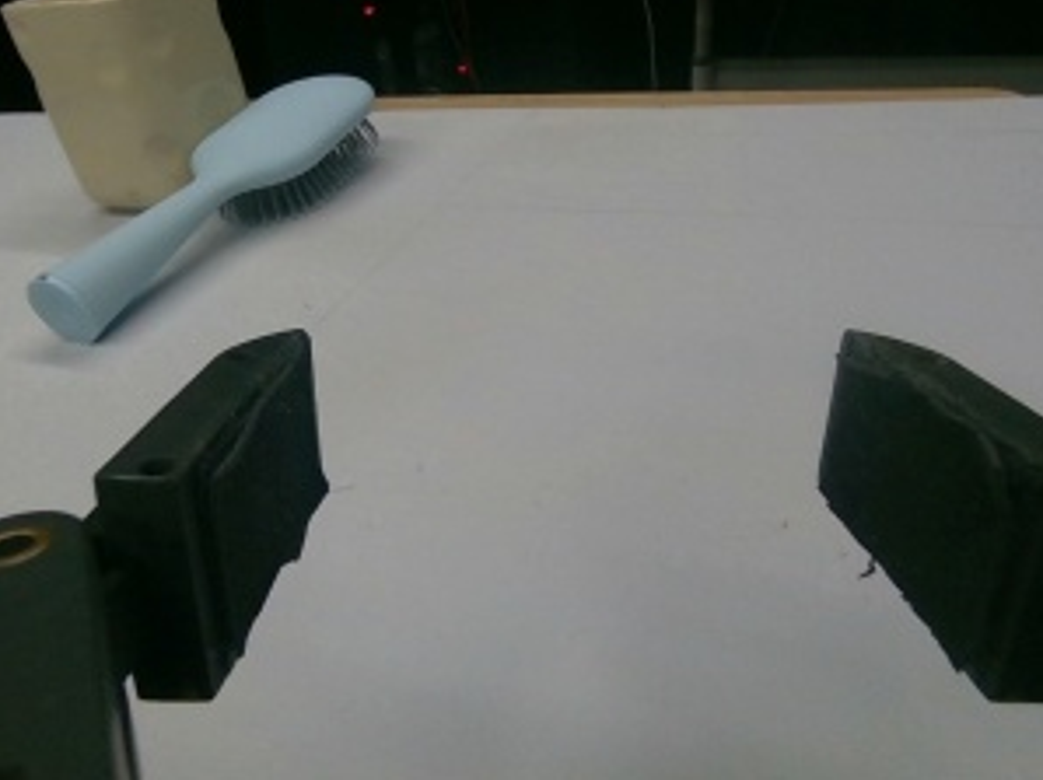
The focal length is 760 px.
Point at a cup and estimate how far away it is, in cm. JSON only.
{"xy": [120, 40], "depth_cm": 34.9}
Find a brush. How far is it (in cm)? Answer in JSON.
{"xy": [278, 159], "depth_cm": 35.8}
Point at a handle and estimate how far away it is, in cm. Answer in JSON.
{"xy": [82, 295], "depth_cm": 28.4}
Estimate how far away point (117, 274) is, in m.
0.300
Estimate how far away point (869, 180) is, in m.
0.329
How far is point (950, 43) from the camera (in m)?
1.444
